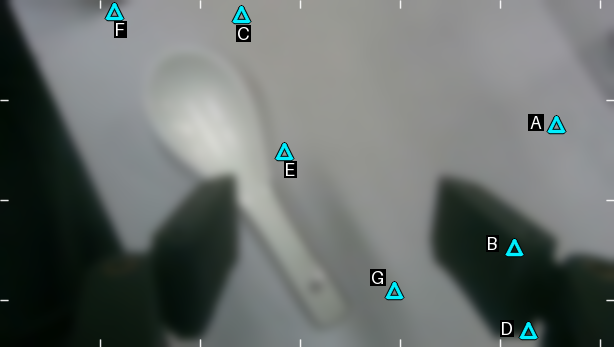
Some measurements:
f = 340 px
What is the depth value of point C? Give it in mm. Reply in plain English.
167 mm or so.
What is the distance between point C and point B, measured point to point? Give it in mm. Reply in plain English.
156 mm or so.
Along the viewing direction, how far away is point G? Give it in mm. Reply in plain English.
It's roughly 152 mm from the lens.
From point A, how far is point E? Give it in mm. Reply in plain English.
They're about 136 mm apart.
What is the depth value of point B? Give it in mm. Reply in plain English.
Estimated at 67 mm.
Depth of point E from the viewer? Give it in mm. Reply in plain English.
Approximately 158 mm.
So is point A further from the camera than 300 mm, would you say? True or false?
false
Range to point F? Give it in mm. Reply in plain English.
It's roughly 163 mm from the lens.
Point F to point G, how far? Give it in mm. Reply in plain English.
About 189 mm apart.
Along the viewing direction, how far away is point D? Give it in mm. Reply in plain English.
Looks like 70 mm.
